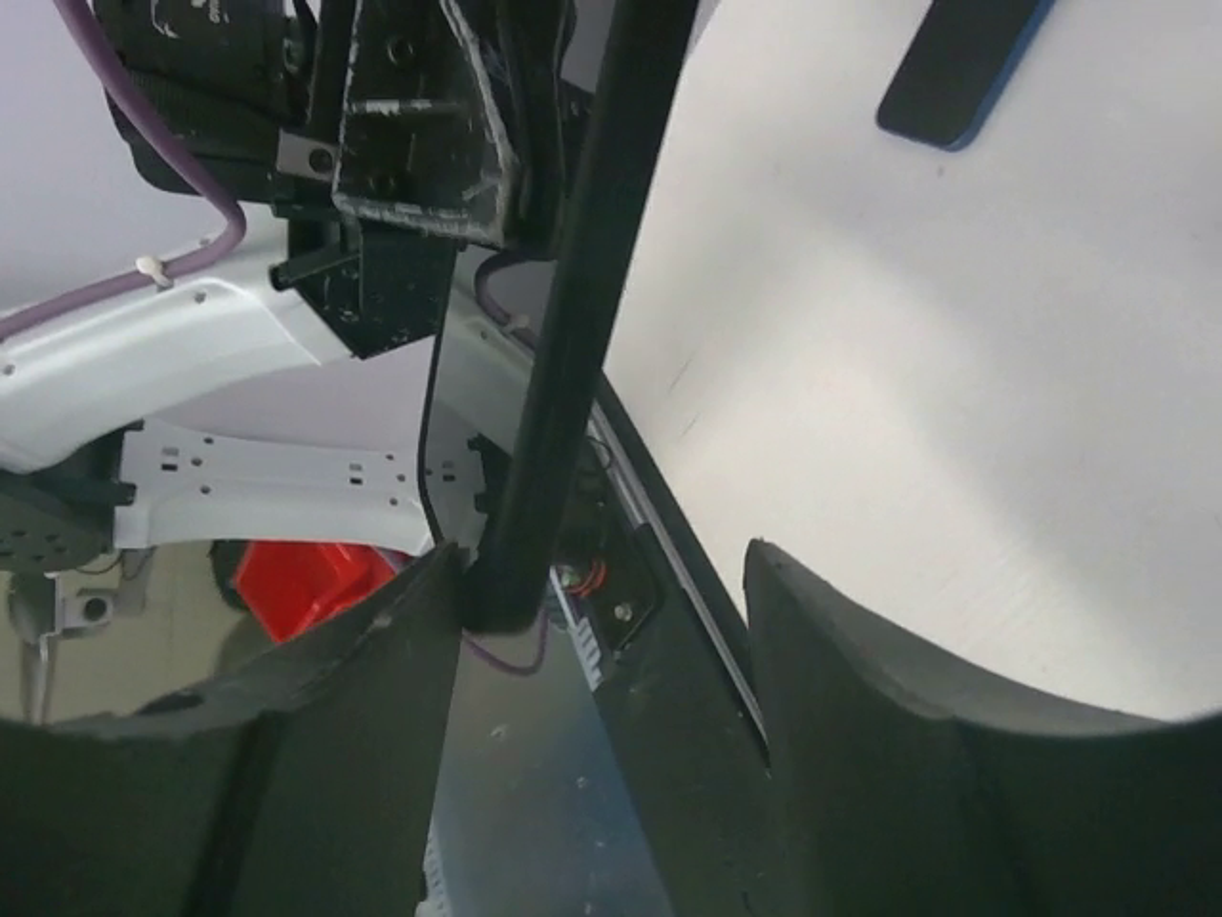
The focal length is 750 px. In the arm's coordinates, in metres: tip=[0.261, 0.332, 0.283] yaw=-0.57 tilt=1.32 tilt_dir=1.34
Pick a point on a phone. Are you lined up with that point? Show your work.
Phone: pixel (965, 52)
Where the gripper would land, going straight down: (1134, 611)
Error right in the image ≈ -0.024 m
Error up in the image ≈ 0.295 m
Image right, in the arm's axes = (cos(yaw), sin(yaw)) = (cos(-0.57), sin(-0.57)) = (0.842, -0.540)
Image up, in the arm's axes = (-sin(yaw), cos(yaw)) = (0.540, 0.842)
Move = error right * image right + error up * image up = -0.024 * (0.842, -0.540) + 0.295 * (0.540, 0.842) = (0.139, 0.261) m
New position = tip + move = (0.261, 0.332) + (0.139, 0.261) = (0.400, 0.593) m
Distance to move = sqrt(0.139^2 + 0.261^2) = 0.296 m
Lined up (within 0.02 m)? 0.296 >= 0.02, so no
